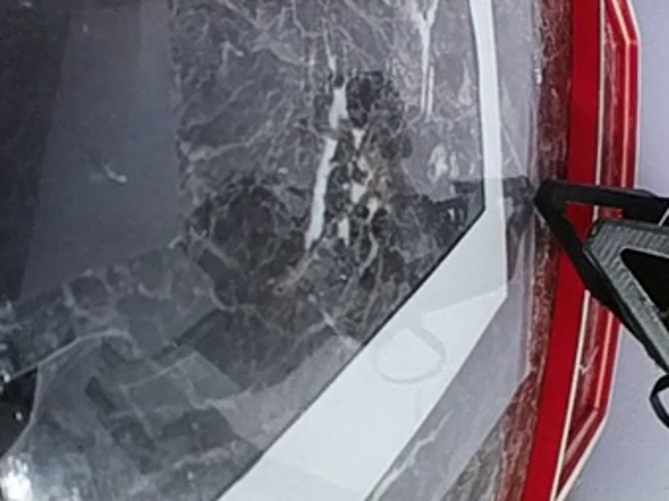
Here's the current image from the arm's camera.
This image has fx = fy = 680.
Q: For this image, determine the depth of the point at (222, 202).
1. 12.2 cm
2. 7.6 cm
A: 1.
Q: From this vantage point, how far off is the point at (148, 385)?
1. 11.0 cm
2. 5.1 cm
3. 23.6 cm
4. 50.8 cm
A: 1.
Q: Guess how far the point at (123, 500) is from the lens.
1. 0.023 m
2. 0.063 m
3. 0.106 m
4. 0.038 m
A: 3.
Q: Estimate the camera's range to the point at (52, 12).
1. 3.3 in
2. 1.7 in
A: 1.
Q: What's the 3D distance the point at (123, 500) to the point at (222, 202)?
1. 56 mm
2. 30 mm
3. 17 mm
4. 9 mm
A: 1.
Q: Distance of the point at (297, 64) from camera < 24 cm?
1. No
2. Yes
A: 2.
